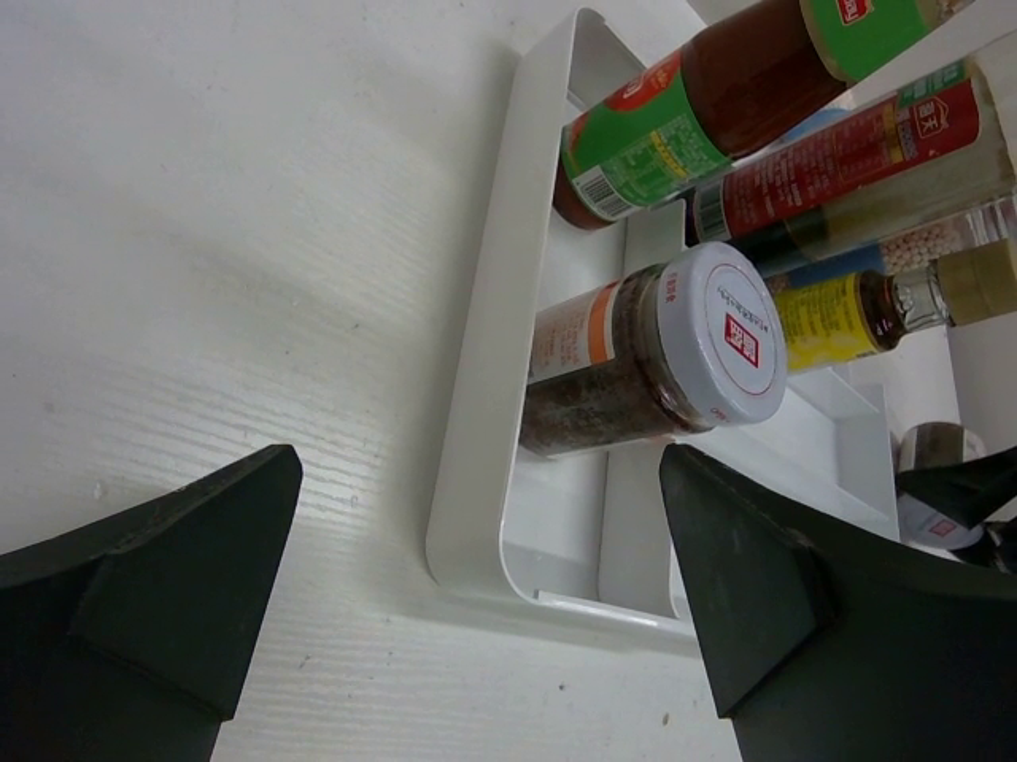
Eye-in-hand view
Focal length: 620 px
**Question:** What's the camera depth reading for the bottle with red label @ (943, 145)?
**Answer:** About 250 mm.

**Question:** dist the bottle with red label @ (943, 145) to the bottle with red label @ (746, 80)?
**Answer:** About 93 mm.

